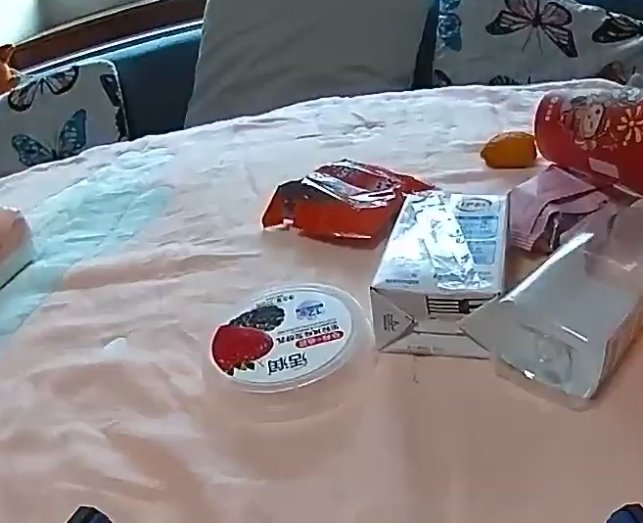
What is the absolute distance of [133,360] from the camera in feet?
1.113

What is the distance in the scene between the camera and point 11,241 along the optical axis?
470 mm

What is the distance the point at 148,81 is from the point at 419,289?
128.7 centimetres

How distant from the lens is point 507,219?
32.7 centimetres

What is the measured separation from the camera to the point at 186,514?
9.31 inches

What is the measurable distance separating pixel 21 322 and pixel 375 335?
0.897 feet

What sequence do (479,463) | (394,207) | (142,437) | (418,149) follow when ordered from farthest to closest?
(418,149)
(394,207)
(142,437)
(479,463)

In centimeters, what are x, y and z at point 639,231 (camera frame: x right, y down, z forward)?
(19.4, -2.3, 33.4)

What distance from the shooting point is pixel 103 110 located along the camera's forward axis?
4.428ft

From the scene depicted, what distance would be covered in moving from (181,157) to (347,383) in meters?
0.420

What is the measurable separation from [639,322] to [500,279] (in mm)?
79

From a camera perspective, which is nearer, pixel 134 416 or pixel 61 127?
pixel 134 416

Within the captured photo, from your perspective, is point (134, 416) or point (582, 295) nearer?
point (582, 295)

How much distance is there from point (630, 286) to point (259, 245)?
25.7 centimetres

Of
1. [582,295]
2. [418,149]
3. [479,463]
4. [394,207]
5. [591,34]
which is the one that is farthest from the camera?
[591,34]

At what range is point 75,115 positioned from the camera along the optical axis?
1334mm

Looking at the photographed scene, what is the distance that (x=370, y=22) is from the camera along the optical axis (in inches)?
49.94

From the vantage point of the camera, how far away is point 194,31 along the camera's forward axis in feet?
4.591

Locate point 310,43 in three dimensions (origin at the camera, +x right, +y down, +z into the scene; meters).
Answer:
(-0.027, -0.480, 1.266)

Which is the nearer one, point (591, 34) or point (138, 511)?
point (138, 511)

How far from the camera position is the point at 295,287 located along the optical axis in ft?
1.133

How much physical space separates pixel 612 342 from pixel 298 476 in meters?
0.150

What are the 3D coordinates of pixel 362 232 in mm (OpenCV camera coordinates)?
(27, -19, 398)
